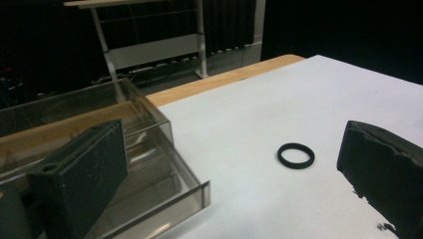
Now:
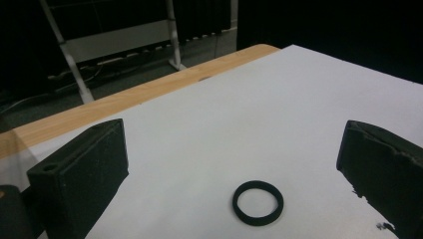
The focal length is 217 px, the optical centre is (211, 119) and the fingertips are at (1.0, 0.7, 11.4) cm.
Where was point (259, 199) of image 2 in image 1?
[296, 153]
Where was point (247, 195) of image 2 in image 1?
[287, 151]
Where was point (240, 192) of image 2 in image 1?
[282, 149]
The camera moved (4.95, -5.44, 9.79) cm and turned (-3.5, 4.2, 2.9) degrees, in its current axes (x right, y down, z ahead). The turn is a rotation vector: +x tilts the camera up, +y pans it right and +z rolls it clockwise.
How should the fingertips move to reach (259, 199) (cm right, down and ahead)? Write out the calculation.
In image 1: (296, 153)
Lens distortion: small
Corrected for the turn = (296, 153) rotated by (3.5, -4.2, -2.9) degrees = (279, 135)
Shift in y = 135 − 199 = -64 px
Pixels from centre = 135 − 119 = 16 px
Depth = (focal length × move down − pixels from centre × move ahead) / shift = (217 × (-5.44) − 16 × 9.79) / (-64) = (-1180.48 − 156.64) / (-64) = -1337.12 / (-64) = 20.9 cm
Right of the camera = (x − centre x) × depth / focal length = (259 − 211) × 20.9 / 217 = 4.6 cm
Down from the camera = (y − centre y) × depth / focal length = (199 − 119) × 20.9 / 217 = 7.7 cm
From the fingertips = (right, down, depth) − fingertips = (4.6, 7.7, 20.9) − (1.0, 0.7, 11.4) = (3.6, 7.0, 9.5) cm
Is that point where the fingertips would close? no
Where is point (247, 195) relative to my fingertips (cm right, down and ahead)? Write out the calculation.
In image 1: (287, 151)
Lens distortion: small
Corrected for the turn = (287, 151) rotated by (3.5, -4.2, -2.9) degrees = (270, 134)
Shift in y = 134 − 195 = -61 px
Pixels from centre = 134 − 119 = 15 px
Depth = (focal length × move down − pixels from centre × move ahead) / shift = (217 × (-5.44) − 15 × 9.79) / (-61) = (-1180.48 − 146.85) / (-61) = -1327.33 / (-61) = 21.8 cm
Right of the camera = (x − centre x) × depth / focal length = (247 − 211) × 21.8 / 217 = 3.6 cm
Down from the camera = (y − centre y) × depth / focal length = (195 − 119) × 21.8 / 217 = 7.6 cm
From the fingertips = (right, down, depth) − fingertips = (3.6, 7.6, 21.8) − (1.0, 0.7, 11.4) = (2.6, 6.9, 10.4) cm
Is that point where the fingertips would close? no
